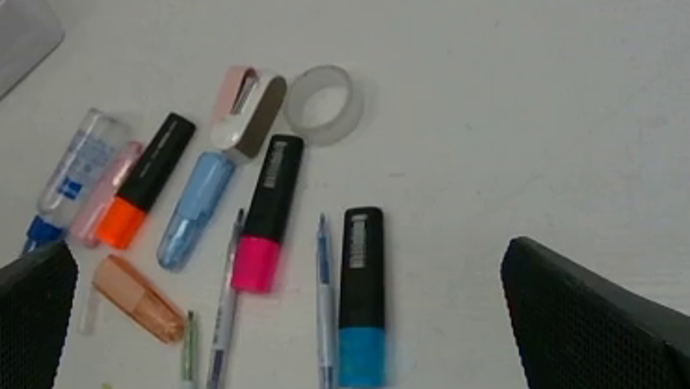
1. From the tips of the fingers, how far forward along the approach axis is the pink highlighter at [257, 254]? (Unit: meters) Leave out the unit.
0.161
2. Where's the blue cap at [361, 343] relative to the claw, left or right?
right
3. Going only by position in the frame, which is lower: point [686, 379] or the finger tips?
point [686, 379]
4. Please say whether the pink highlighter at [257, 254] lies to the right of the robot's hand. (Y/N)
N
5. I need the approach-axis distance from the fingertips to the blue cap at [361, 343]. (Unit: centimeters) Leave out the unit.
9.6
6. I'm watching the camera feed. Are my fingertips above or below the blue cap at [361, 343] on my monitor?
above
